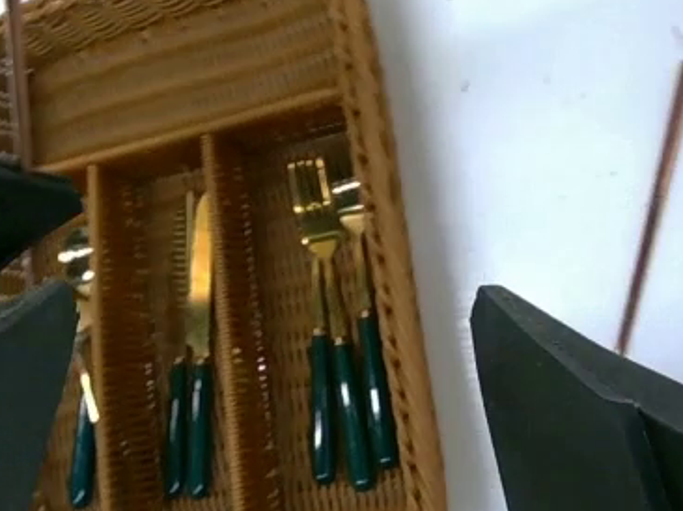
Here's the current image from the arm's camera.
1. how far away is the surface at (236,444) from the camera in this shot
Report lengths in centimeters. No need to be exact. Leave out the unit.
39
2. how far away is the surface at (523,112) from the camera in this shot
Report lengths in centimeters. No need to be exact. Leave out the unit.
42
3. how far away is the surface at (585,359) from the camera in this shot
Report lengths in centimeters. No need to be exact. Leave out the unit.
10
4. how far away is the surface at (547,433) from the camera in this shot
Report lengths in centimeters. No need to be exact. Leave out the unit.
11
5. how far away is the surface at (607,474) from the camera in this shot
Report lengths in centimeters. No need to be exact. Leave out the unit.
9
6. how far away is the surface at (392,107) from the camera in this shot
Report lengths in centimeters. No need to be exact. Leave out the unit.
45
